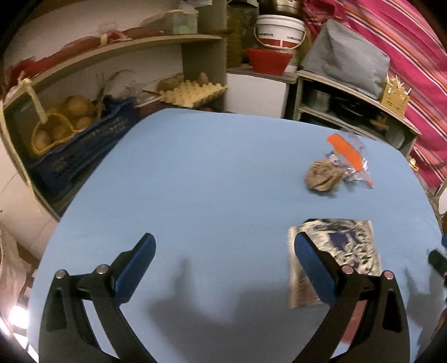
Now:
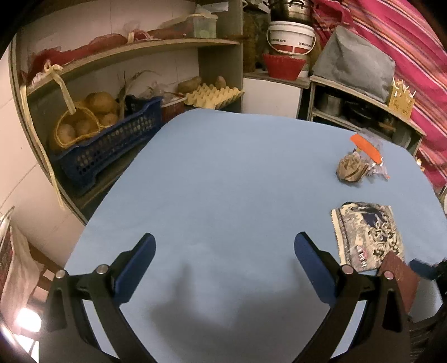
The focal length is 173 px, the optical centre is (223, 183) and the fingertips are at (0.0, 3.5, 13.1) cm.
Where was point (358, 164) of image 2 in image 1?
[332, 171]
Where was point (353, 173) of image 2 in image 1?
[325, 182]
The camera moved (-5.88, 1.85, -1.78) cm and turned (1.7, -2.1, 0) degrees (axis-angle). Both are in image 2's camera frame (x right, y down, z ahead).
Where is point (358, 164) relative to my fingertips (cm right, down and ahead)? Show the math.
Match in image 1: (332, 171)
Lens distortion: too large to triangulate
Estimated depth ≈ 19.1 cm
Right of the camera ≈ 19.4 cm
Down from the camera ≈ -2.7 cm
Offset = (right, down, depth) - fingertips = (19.4, -2.7, 19.1) - (0.0, 3.5, 13.1) = (19.4, -6.2, 6.0) cm
Between the fingers? no
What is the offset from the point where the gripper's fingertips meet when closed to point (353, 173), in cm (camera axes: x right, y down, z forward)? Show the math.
Match in image 1: (325, 182)
Lens distortion: too large to triangulate
Estimated depth ≈ 19.9 cm
Right of the camera ≈ 19.0 cm
Down from the camera ≈ -1.5 cm
Offset = (right, down, depth) - fingertips = (19.0, -1.5, 19.9) - (0.0, 3.5, 13.1) = (19.0, -5.0, 6.8) cm
Between the fingers? no
